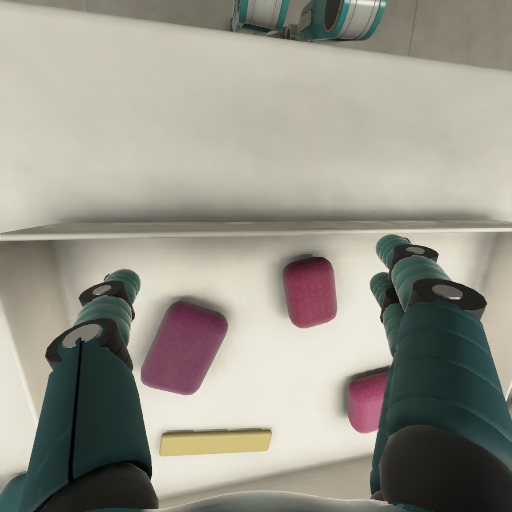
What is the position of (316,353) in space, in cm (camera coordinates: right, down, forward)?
(7.1, 11.4, 26.3)

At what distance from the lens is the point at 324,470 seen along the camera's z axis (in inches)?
12.01

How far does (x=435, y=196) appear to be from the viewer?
9.49 inches

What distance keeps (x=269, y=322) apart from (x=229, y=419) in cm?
13.3

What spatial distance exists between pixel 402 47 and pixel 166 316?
4.420ft

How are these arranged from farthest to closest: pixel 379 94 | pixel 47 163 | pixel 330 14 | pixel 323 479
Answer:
pixel 330 14 > pixel 323 479 > pixel 379 94 > pixel 47 163

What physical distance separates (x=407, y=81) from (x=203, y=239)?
0.236 m

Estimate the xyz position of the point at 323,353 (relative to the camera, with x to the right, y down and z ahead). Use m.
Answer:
(0.080, 0.115, 0.265)

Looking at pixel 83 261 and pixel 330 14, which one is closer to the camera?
pixel 83 261

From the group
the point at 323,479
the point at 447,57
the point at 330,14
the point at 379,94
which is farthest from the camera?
the point at 447,57

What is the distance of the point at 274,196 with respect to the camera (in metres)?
0.211

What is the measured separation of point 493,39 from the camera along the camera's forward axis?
977 mm

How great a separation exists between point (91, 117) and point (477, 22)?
1.582m

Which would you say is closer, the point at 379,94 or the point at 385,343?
the point at 379,94

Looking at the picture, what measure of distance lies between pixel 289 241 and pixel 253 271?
4.6cm

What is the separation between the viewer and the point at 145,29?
0.164 meters

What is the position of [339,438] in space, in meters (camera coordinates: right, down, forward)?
(0.115, 0.251, 0.308)

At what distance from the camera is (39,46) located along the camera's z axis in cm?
15.6

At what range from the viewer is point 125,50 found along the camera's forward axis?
0.165 m

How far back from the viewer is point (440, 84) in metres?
0.211

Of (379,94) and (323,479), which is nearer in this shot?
(379,94)

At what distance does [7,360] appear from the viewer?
0.207 meters

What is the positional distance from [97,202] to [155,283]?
0.272 ft
